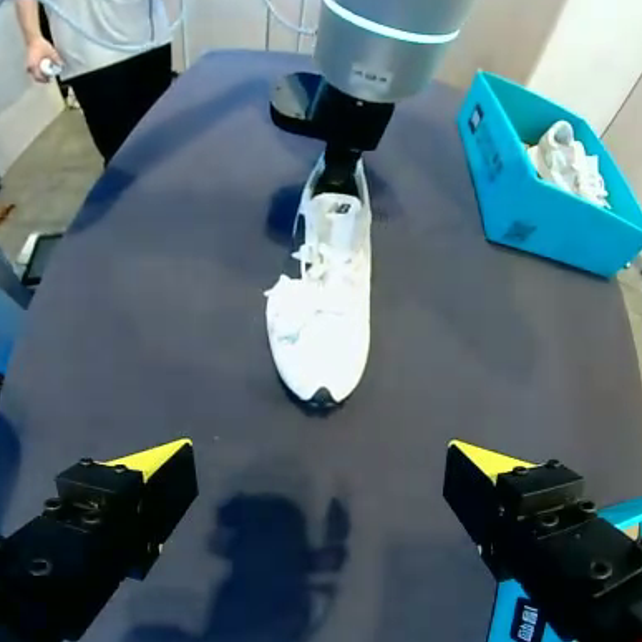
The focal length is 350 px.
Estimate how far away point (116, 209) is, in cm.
44.3
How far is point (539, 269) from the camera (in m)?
0.480
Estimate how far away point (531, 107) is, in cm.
55.9
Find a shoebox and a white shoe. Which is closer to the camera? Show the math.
Shoebox: at (536, 218), depth: about 42.1 cm
White shoe: at (319, 302), depth: about 32.7 cm
Depths: 32.7 < 42.1
Answer: white shoe
